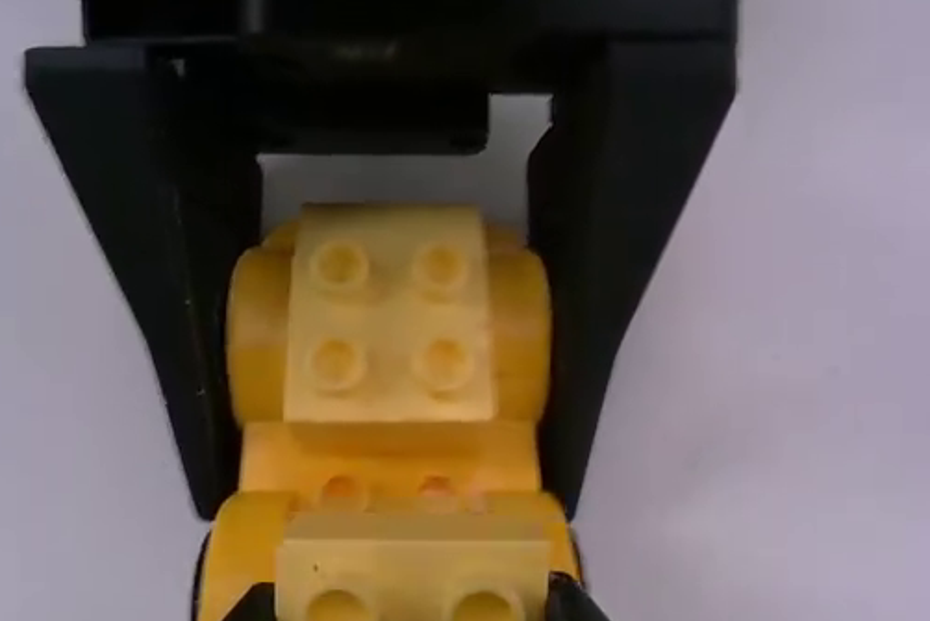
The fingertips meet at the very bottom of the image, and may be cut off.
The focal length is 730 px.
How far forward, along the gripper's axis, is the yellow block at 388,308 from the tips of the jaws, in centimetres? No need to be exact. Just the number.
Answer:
3
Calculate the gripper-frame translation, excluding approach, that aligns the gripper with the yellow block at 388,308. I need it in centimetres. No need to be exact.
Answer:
0 to the left / 3 up
